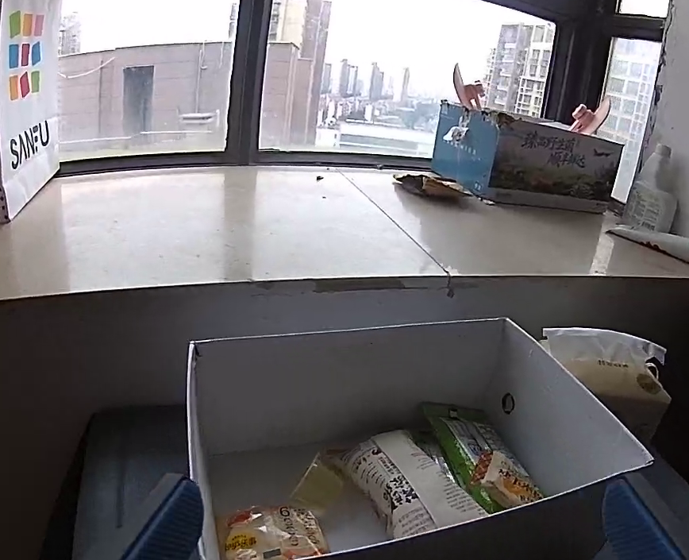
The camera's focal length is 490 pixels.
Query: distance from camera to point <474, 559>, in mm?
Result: Approximately 239 mm
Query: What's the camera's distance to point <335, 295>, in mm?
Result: Approximately 476 mm
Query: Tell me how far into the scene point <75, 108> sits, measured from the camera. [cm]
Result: Approximately 83.3 cm
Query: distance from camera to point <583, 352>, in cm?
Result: Approximately 44.6 cm
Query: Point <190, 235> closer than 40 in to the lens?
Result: Yes
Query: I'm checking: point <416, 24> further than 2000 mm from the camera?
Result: No
